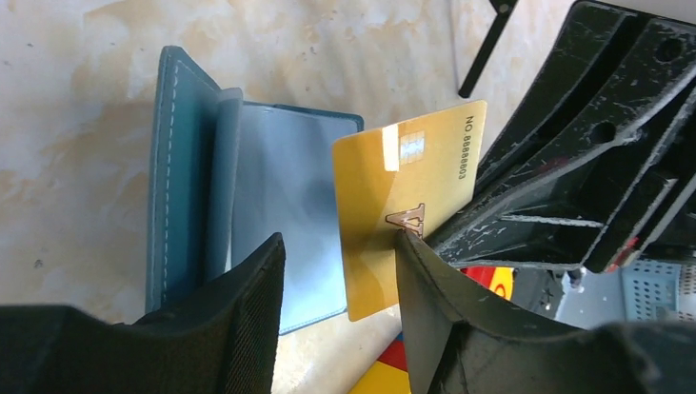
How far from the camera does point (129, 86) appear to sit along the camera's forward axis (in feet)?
0.457

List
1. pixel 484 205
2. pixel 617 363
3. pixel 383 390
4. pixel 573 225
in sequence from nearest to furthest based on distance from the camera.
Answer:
pixel 617 363 → pixel 484 205 → pixel 573 225 → pixel 383 390

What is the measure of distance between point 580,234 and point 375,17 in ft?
0.519

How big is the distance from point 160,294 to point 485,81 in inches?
12.48

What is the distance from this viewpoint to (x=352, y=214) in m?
0.132

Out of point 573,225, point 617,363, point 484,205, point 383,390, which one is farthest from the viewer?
point 383,390

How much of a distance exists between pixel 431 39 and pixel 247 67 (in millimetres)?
157

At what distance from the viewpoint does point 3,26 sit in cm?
11.4

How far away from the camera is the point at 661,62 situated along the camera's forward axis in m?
0.138

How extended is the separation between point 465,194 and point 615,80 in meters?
0.068

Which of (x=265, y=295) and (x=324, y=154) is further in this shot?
(x=324, y=154)

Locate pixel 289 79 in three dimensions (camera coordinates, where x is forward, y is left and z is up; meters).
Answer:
(0.191, 0.027, 0.055)

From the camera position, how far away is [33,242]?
12.1 cm

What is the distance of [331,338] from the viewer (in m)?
0.218

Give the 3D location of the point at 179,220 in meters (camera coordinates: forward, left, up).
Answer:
(0.108, 0.044, -0.006)

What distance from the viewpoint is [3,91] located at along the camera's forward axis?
114 mm

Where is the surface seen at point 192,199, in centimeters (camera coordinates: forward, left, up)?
(11.5, 4.4, -0.1)

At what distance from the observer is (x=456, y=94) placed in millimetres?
308

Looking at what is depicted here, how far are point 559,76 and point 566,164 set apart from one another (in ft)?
0.128

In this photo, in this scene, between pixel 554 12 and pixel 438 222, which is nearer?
pixel 438 222

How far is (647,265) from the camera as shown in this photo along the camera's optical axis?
2.453 ft

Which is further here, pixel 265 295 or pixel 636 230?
pixel 636 230

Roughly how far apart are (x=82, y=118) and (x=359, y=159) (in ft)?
0.296
